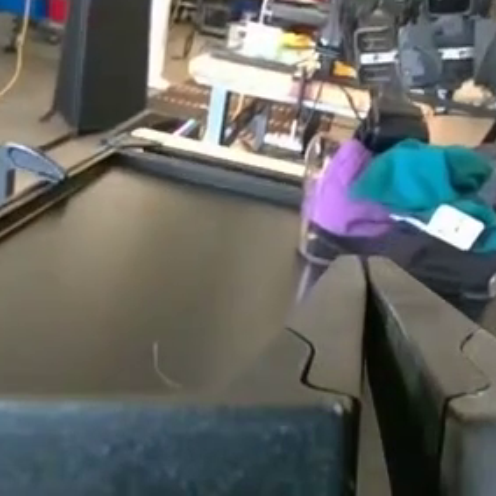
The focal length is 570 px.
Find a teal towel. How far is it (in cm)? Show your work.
Position in the image: (419, 177)
Edge pixels: (375, 156), (495, 210)
Size in the image = √((495 - 375)² + (210 - 156)²) = 132 px
Actual size ≈ 14.5 cm
Depth = focal length × actual size / size in the image = 570 × 14.5 / 132 = 62.6 cm
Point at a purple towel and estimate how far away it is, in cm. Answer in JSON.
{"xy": [353, 218], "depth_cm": 62.5}
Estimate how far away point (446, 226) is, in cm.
60.3
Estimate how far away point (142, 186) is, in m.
0.75
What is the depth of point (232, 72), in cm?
197.3
